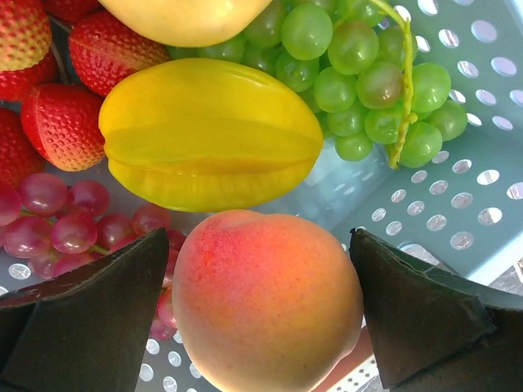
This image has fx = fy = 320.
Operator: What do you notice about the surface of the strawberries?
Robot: They are red and dotted with small seeds.
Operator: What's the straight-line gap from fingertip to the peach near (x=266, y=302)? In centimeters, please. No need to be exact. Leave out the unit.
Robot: 6
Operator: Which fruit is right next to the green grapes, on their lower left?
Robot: The yellow star fruit
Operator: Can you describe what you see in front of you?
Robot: A peach is between the two dark fingers of my gripper, above a grey basket with round holes. The basket also has strawberries, red and green grapes, a yellow star fruit and part of another pale yellow fruit.
